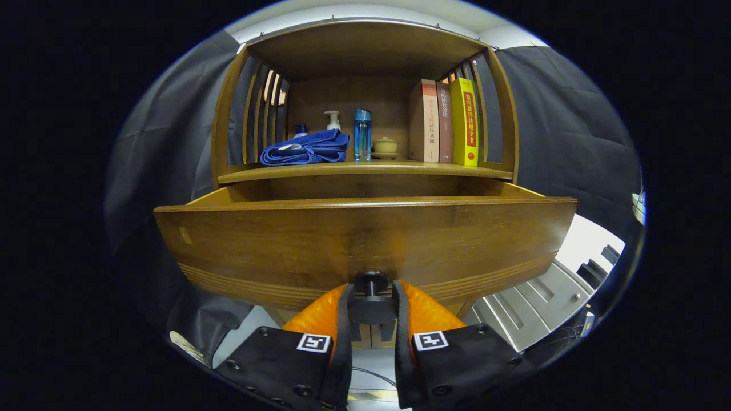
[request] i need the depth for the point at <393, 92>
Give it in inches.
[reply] 20.3 in
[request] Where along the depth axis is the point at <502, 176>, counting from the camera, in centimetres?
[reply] 27.0 cm
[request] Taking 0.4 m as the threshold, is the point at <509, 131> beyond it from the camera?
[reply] No
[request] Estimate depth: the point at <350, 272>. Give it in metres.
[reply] 0.138 m
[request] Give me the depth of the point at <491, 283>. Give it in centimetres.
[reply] 16.0 cm
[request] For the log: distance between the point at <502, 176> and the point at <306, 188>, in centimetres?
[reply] 38.8 cm
